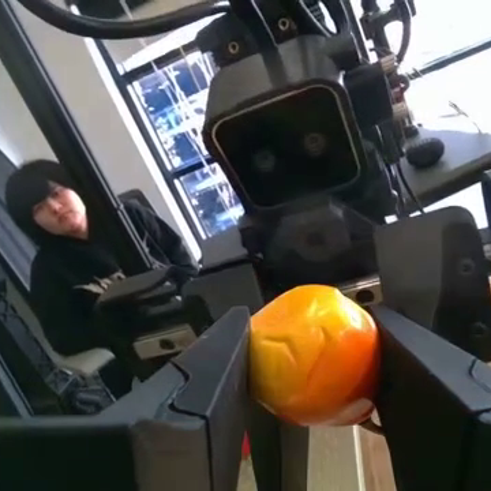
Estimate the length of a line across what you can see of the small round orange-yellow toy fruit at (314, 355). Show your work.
True span ~ 2.8 cm
Endpoints: (314, 285), (314, 424)
Span in the image = 424 - 285 = 139 px
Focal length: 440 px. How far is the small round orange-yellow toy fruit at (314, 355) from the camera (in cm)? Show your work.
Depth = focal length * true span / span in the image = 440 * 2.8 / 139 = 8.9 cm
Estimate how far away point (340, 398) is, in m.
0.087
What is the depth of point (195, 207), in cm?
368.5
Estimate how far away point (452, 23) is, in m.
3.143
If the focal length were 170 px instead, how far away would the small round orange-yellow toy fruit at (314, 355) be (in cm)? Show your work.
Depth = focal length * true span / span in the image = 170 * 2.8 / 139 = 3.4 cm
